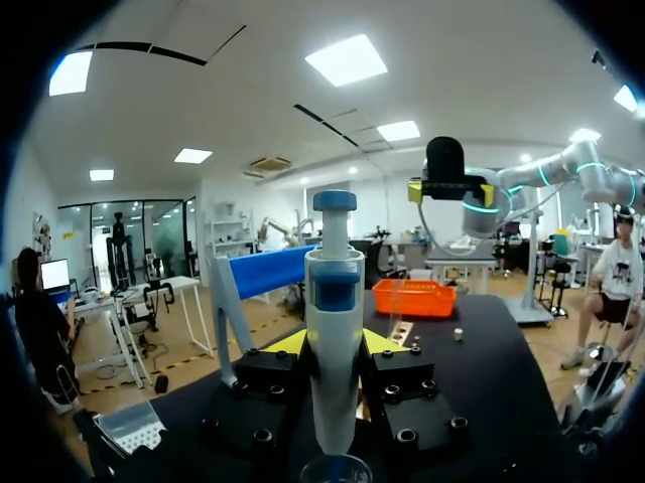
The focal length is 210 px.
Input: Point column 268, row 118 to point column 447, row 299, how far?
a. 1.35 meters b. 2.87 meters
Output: b. 2.87 meters
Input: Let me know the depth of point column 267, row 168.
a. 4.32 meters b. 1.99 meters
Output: a. 4.32 meters
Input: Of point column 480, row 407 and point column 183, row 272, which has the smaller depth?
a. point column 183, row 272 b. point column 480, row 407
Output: b. point column 480, row 407
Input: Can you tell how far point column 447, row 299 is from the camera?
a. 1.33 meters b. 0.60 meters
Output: b. 0.60 meters
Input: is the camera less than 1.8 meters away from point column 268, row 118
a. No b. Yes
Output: a. No
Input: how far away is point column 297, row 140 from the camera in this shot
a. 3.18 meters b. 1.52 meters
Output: a. 3.18 meters
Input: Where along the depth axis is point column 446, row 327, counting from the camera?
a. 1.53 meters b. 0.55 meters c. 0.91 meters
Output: b. 0.55 meters
